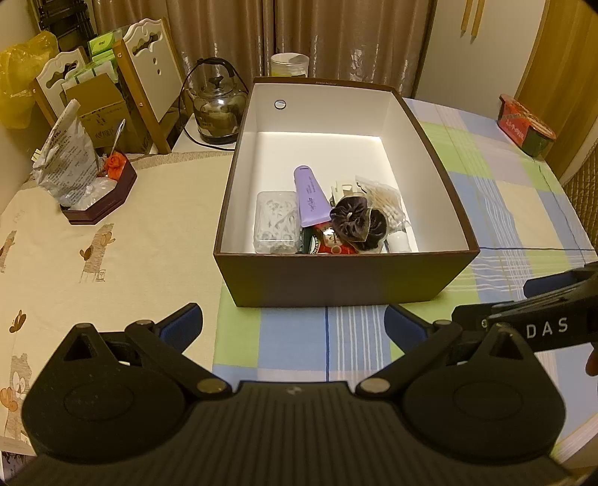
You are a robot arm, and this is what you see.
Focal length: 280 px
### Camera distance of point (93, 300)? (in centimeters) No need to be exact.
58 centimetres.

### Distance from point (444, 227) to point (397, 152)? (in centimeters) No need to be exact.
19 centimetres.

### Length of the straight line joining point (59, 223) and point (102, 292)? (in centimeters) No need to be exact.
40 centimetres.

### Does the camera see point (397, 152) at a greater distance than point (102, 292)? Reply YES or NO.
NO.

### depth from camera for point (444, 227)
(in centimeters) No need to be exact.
29 centimetres.

### If you measured straight from point (93, 300) to point (110, 251) with a ruler, what would you get? (in centimeters) No need to be exact.
15 centimetres.

### Need depth of point (59, 223) from the camera. (in centimeters) No need to be exact.
72 centimetres.

### camera to point (110, 251) distance pls
(in centimeters) No need to be exact.
67 centimetres.

